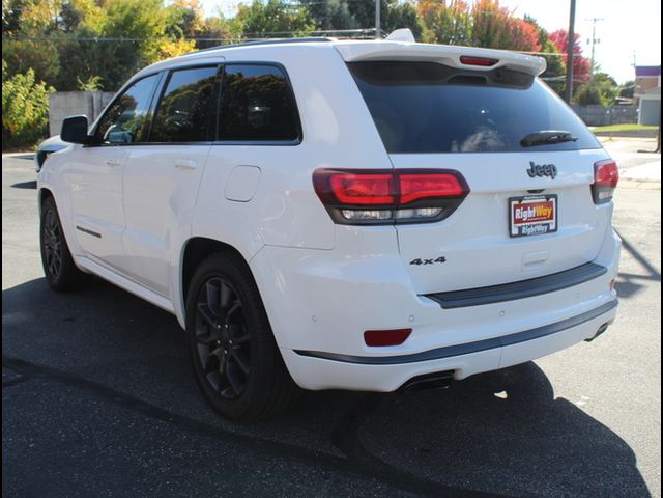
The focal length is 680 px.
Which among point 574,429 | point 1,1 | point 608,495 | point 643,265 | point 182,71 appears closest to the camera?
point 608,495

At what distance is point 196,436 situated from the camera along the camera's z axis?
3334 mm

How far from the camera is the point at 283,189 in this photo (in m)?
2.93

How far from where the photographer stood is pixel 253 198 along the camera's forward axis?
10.1 feet

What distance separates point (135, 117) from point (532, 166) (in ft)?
8.82

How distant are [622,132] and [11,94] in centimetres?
3569

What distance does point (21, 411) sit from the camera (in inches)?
142

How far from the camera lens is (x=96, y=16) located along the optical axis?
1344 inches

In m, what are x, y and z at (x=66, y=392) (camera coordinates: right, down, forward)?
(-1.51, 0.82, 3.84)

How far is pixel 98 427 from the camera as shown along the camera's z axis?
342cm

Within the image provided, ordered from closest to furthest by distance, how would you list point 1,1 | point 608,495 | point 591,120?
point 608,495 → point 1,1 → point 591,120

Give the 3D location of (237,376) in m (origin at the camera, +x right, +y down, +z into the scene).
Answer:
(-0.47, 0.64, 3.42)

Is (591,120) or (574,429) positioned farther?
(591,120)

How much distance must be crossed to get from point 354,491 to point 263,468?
1.46 ft

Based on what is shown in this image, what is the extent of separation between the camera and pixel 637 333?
4.87 meters

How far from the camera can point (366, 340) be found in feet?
9.16

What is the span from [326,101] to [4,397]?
2.46 meters

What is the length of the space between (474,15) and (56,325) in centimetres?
3771

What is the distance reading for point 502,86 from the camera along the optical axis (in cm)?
340

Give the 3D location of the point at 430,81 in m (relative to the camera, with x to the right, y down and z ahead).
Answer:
(0.46, -0.77, 3.12)

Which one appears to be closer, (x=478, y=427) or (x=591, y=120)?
(x=478, y=427)

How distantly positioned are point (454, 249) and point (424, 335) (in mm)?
385

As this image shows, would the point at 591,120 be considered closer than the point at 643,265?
No
